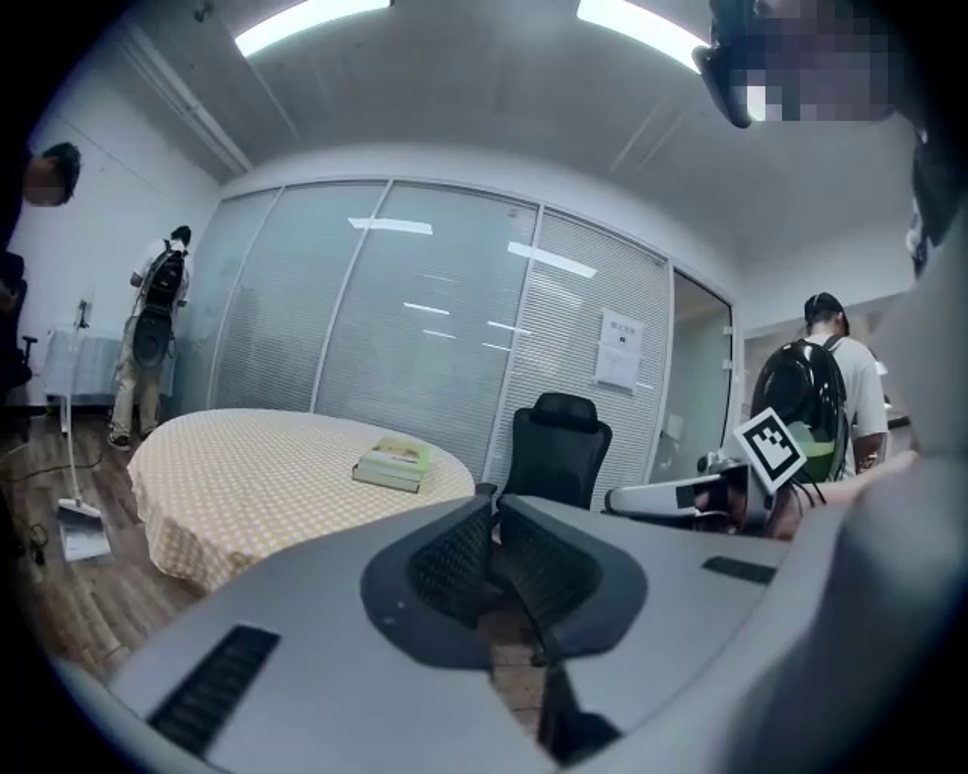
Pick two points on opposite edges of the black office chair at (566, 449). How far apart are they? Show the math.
Real size ≈ 47.4 cm
Edges: (514, 440), (605, 456)
Size in the image = √((605 − 514)² + (456 − 440)²) = 92 px
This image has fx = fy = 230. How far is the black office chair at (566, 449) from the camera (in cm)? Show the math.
Depth = focal length × real size ÷ size in the image = 230 × 47.4 ÷ 92 = 118.5 cm
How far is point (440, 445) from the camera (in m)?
1.240
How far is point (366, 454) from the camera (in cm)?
52.0
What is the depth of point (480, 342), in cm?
128.0
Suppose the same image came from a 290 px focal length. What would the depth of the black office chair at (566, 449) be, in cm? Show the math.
Depth = focal length × real size ÷ size in the image = 290 × 47.4 ÷ 92 = 149.4 cm
